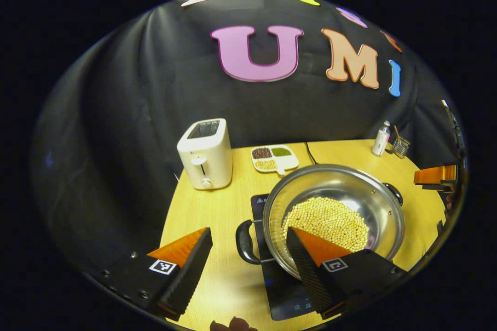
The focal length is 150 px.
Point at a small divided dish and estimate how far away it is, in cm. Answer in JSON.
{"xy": [274, 159], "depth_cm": 50.2}
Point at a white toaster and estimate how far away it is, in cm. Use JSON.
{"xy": [205, 152], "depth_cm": 32.3}
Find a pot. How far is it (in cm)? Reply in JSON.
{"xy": [336, 182], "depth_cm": 26.9}
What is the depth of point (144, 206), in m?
0.447
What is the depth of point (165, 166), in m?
0.551
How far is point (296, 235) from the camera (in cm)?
12.0
